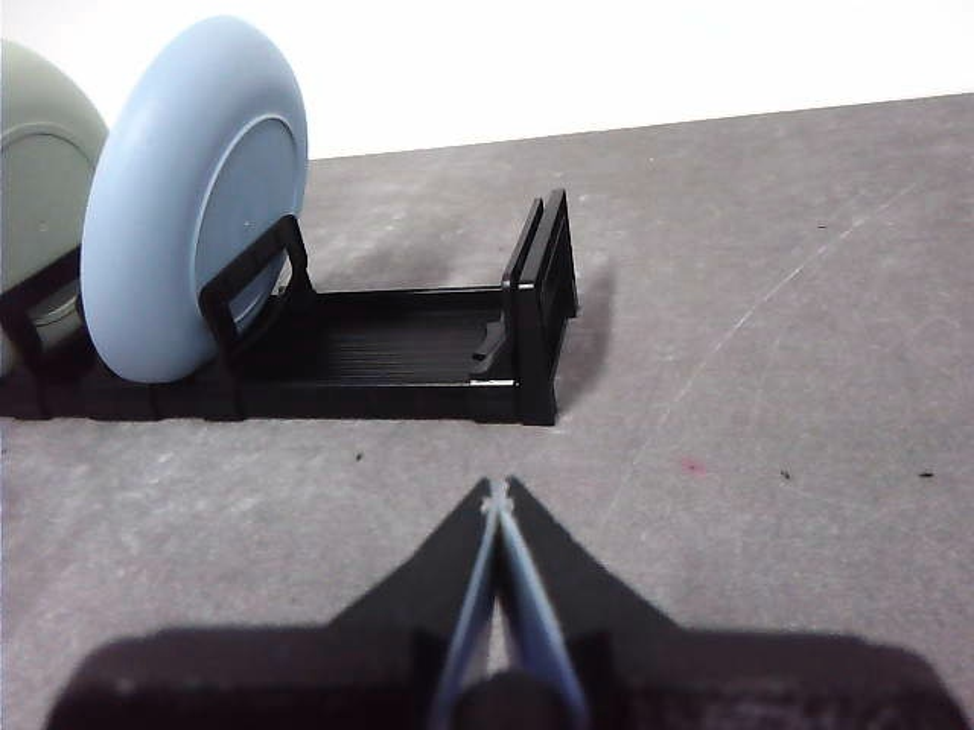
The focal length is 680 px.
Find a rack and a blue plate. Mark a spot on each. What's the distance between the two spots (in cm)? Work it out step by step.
Rack: at (396, 358), depth ≈ 40.3 cm
Blue plate: at (190, 198), depth ≈ 30.8 cm
Difference in the image plane ≈ 10.5 cm
Depth difference = 40.3 - 30.8 = 9.5 cm
Straight-line distance = sqrt(difference in the image plane^2 + depth difference^2) = sqrt(10.5^2 + 9.5^2) = 14.2 cm
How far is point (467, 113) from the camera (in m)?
0.77
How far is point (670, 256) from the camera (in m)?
0.47
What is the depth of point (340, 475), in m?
0.33
